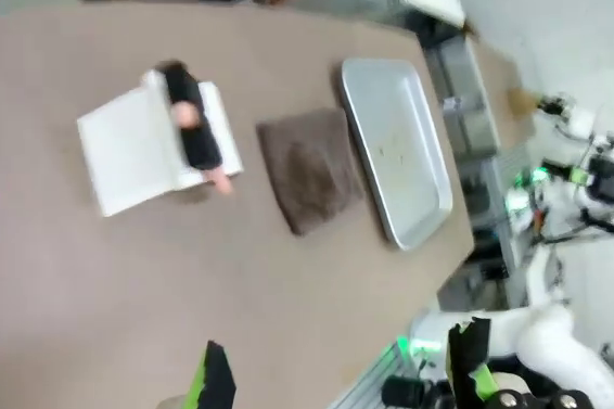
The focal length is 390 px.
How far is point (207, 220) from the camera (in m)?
0.425
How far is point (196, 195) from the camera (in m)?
0.416
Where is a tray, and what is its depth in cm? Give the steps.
Location: (388, 112)
Endpoints: (374, 59), (426, 237)
Apparent span = sqrt((426 - 374)^2 + (237 - 59)^2) = 185 px
Actual span: about 37.2 cm
Depth = focal length * actual span / apparent span = 390 * 37.2 / 185 = 78.4 cm
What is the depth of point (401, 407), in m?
0.883
